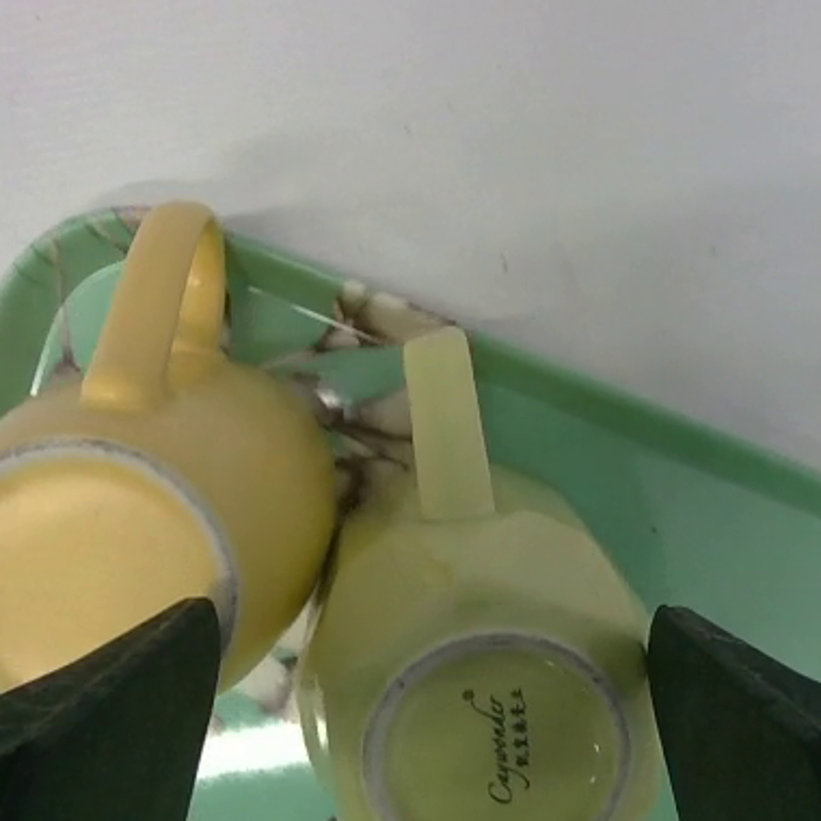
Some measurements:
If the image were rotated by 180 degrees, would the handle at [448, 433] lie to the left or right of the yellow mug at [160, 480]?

left

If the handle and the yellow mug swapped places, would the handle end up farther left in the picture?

yes

